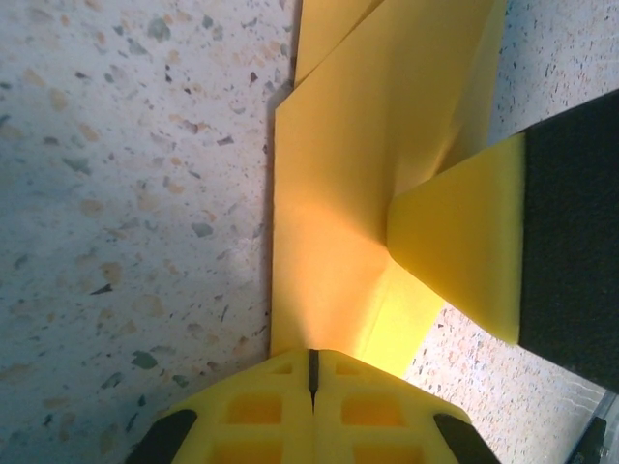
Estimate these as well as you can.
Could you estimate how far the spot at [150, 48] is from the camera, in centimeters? 6.2
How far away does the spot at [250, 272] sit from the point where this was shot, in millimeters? 82
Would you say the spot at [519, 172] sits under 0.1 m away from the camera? Yes
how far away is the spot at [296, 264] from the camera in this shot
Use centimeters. 8.7
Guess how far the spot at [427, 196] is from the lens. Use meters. 0.081
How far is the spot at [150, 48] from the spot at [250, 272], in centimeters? 4.6
